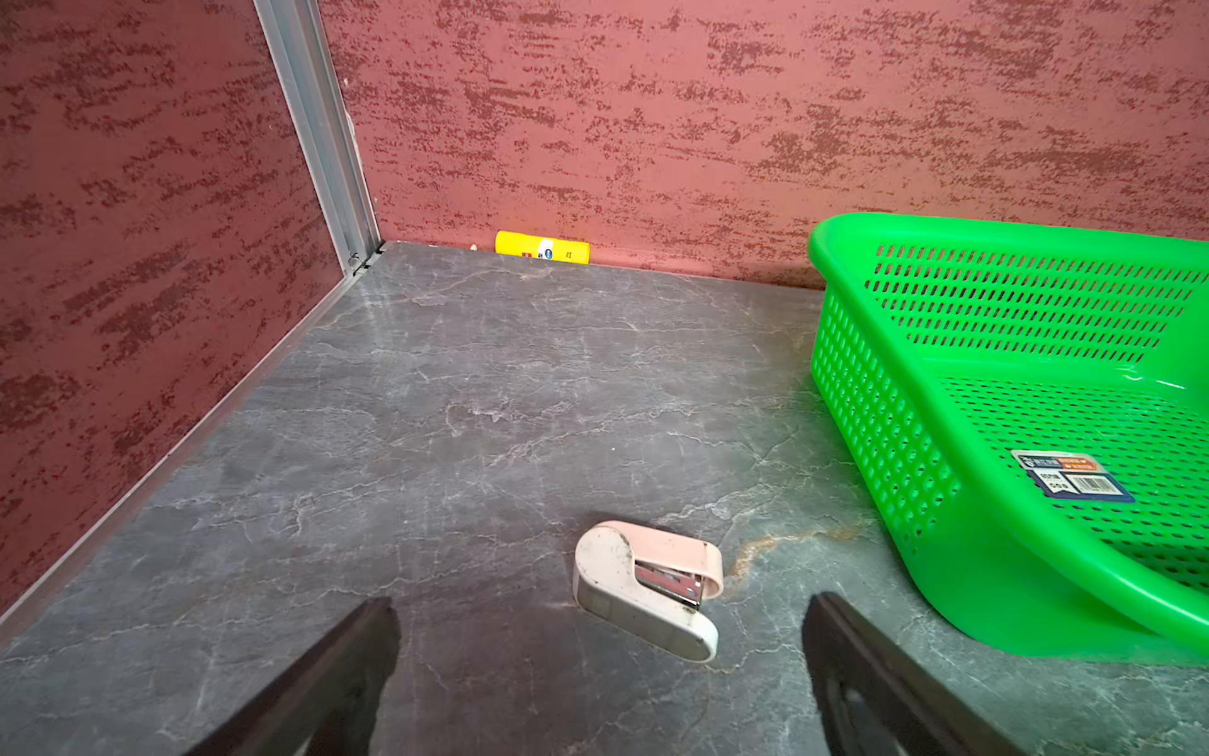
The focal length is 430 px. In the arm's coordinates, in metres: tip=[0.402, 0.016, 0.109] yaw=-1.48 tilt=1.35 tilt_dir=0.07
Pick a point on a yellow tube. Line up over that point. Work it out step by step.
Yellow tube: pixel (543, 246)
Going straight down, the gripper lands at: (578, 738)
Gap right in the image ≈ -0.051 m
Gap up in the image ≈ 0.372 m
Image right, in the arm's axes = (cos(yaw), sin(yaw)) = (cos(-1.48), sin(-1.48)) = (0.091, -0.996)
Image up, in the arm's axes = (-sin(yaw), cos(yaw)) = (0.996, 0.091)
Move = gap right · image right + gap up · image up = -0.051 · (0.091, -0.996) + 0.372 · (0.996, 0.091) = (0.366, 0.085) m
Goal = tip + move = (0.402, 0.016) + (0.366, 0.085) = (0.768, 0.101) m
Distance to move = √(0.366² + 0.085²) = 0.376 m
Lined up already (within 0.02 m)? 0.376 ≥ 0.02, so no
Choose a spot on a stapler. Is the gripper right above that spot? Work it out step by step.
Stapler: pixel (644, 588)
Going straight down, the gripper lands at: (578, 738)
Gap right in the image ≈ 0.024 m
Gap up in the image ≈ 0.041 m
Image right, in the arm's axes = (cos(yaw), sin(yaw)) = (cos(-1.48), sin(-1.48)) = (0.091, -0.996)
Image up, in the arm's axes = (-sin(yaw), cos(yaw)) = (0.996, 0.091)
Move = gap right · image right + gap up · image up = 0.024 · (0.091, -0.996) + 0.041 · (0.996, 0.091) = (0.043, -0.020) m
Goal = tip + move = (0.402, 0.016) + (0.043, -0.020) = (0.445, -0.004) m
Distance to move = √(0.043² + (-0.020)²) = 0.047 m
Lined up (within 0.02 m)? 0.047 ≥ 0.02, so no
